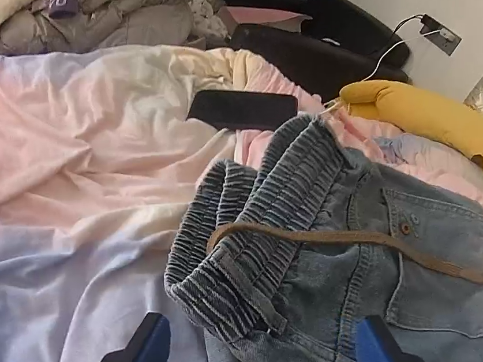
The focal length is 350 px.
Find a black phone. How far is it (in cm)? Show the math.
Location: (237, 111)
Edge pixels: (190, 107), (297, 113)
Apparent span = sqrt((297 - 190)**2 + (113 - 107)**2) = 107 px
Real span ~ 14.8 cm
Depth = focal length * real span / apparent span = 350 * 14.8 / 107 = 48.4 cm
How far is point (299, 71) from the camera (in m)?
0.908
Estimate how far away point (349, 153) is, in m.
0.300
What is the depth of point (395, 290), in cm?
27.7
